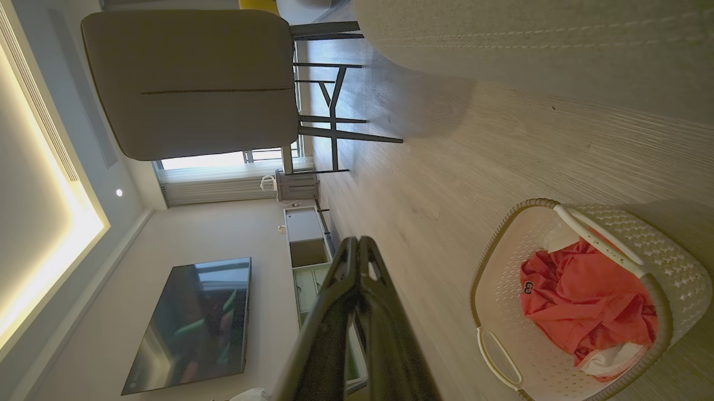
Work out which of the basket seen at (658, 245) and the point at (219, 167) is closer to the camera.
the basket seen at (658, 245)
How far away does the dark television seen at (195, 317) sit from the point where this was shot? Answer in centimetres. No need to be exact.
214 centimetres
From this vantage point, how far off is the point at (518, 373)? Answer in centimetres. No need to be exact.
44 centimetres
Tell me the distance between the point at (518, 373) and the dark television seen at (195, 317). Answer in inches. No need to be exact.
94 inches
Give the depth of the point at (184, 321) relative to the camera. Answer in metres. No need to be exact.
2.12 metres
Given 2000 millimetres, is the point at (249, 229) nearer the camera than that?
no
